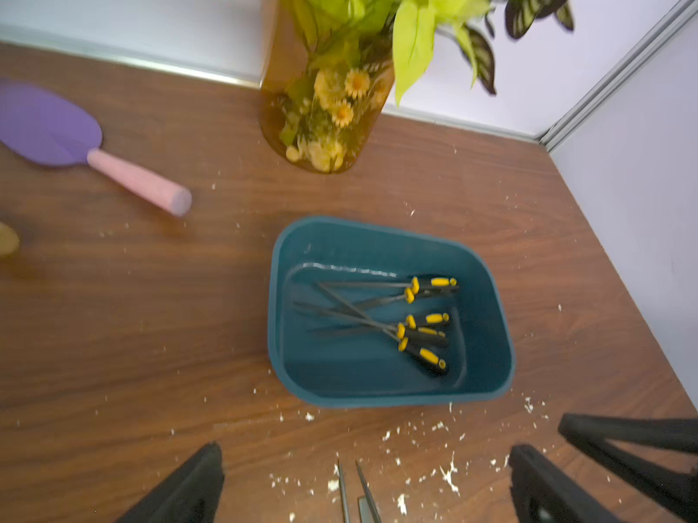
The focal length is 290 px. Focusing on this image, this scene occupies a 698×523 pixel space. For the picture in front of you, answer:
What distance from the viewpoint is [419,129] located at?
1.799 feet

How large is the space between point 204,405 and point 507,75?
2.145 ft

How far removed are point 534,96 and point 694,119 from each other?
0.838ft

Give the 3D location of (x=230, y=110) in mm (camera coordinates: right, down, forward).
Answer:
(-155, -184, 411)

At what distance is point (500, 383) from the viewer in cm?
28.0

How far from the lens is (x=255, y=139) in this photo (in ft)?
1.318

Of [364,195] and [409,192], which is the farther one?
[409,192]

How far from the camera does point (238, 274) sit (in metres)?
0.308

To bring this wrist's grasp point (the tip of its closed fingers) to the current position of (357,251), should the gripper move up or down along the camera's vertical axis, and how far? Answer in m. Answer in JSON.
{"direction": "up", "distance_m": 0.066}

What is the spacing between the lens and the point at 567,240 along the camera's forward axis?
55.8 cm

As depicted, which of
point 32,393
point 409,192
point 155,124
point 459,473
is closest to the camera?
point 32,393

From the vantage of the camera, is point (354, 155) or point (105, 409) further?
point (354, 155)

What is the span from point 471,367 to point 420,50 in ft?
0.974

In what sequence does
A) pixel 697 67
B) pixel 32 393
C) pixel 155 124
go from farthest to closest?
pixel 697 67 → pixel 155 124 → pixel 32 393

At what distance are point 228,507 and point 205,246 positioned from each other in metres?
0.219

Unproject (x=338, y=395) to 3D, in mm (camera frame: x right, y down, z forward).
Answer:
(-10, 123, 279)

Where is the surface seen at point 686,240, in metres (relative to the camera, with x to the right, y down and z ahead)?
(0.598, -0.036, 0.495)

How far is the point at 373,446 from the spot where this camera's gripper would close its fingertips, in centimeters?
21.2

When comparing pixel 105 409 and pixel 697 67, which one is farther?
pixel 697 67

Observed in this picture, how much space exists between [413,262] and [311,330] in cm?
14.3

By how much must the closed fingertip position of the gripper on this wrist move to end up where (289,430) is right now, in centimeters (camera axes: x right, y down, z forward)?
(-5.7, 8.5, 16.5)

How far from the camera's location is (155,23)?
0.392 meters

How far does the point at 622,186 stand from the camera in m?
0.578

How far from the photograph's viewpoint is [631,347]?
48.0 cm

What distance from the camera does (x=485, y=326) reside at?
1.077 ft

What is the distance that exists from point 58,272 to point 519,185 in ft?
2.269

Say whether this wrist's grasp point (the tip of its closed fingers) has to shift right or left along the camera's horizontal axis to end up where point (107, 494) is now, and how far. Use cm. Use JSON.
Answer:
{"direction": "left", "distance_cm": 17.5}
